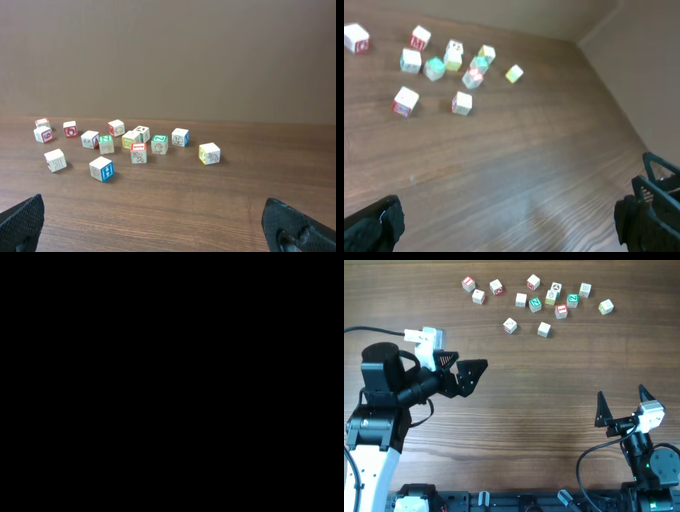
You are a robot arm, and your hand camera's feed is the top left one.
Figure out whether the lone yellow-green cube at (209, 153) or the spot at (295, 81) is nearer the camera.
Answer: the lone yellow-green cube at (209, 153)
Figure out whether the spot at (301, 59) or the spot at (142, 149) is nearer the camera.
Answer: the spot at (142, 149)
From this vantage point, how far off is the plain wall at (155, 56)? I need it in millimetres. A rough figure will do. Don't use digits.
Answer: five hundred seventy-two millimetres
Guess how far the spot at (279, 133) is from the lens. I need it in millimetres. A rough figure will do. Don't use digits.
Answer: five hundred sixty-two millimetres
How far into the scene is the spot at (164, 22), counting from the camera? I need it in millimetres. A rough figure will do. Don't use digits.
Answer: five hundred thirty-three millimetres
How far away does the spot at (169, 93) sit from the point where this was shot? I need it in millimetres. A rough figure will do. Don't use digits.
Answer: six hundred twelve millimetres
